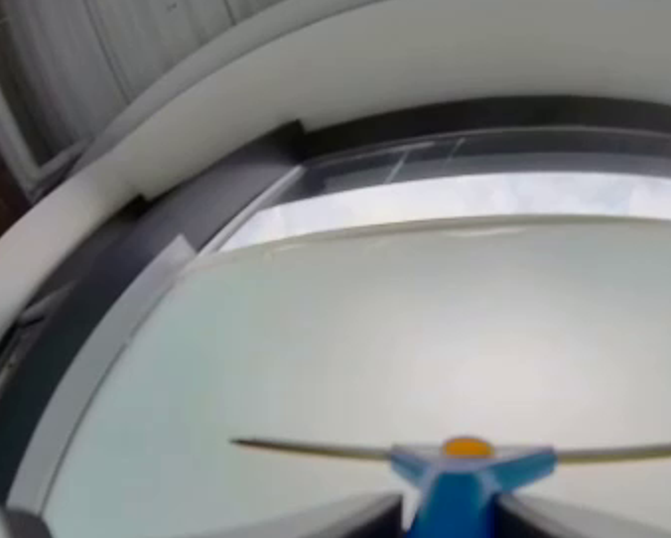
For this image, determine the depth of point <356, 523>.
7 cm.
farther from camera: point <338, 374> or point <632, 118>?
Point <632, 118>.
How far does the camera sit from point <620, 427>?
10 cm.
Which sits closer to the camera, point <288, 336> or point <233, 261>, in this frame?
Point <288, 336>.
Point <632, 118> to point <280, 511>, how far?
99 cm.
